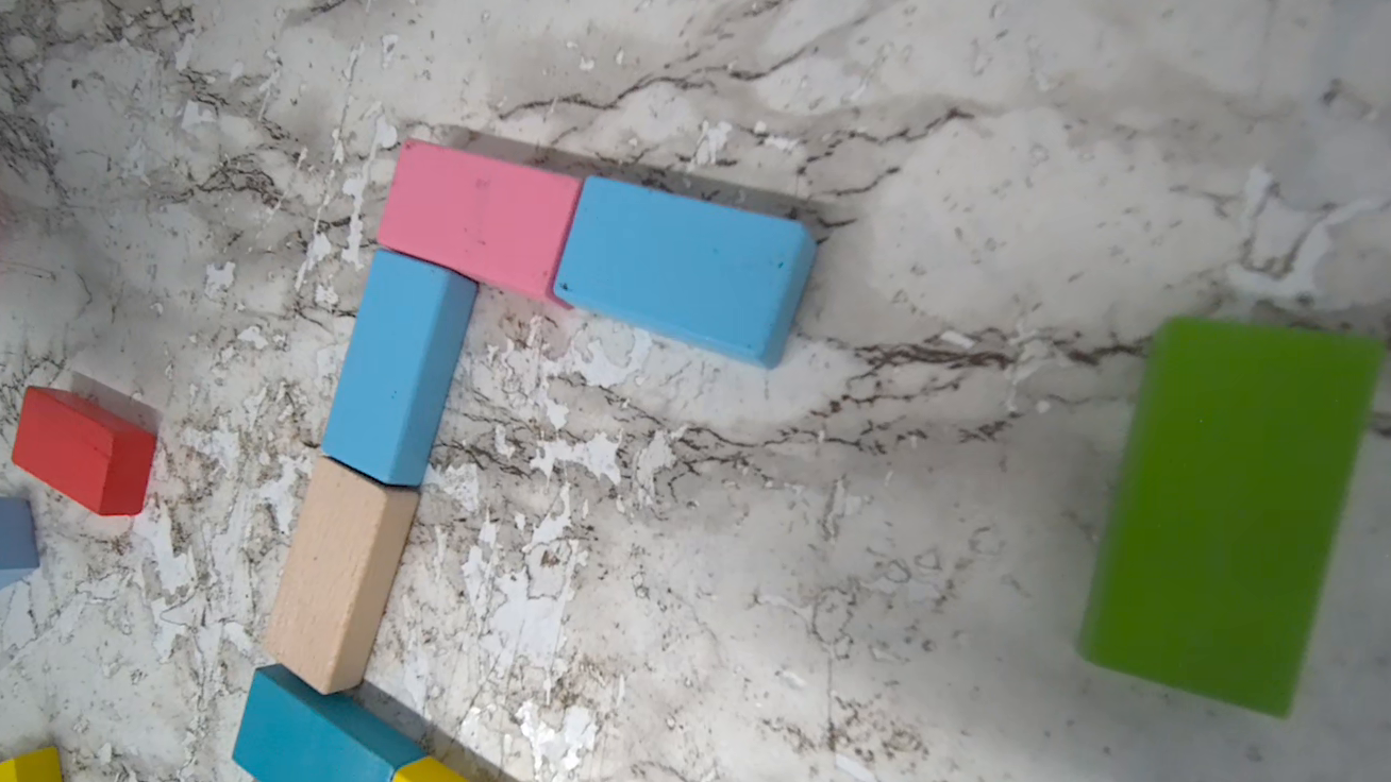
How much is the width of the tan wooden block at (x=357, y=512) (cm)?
3.3 cm
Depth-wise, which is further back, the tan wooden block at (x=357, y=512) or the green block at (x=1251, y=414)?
the tan wooden block
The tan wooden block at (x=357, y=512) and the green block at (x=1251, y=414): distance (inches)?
7.9 in
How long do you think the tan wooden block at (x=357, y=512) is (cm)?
6.0 cm
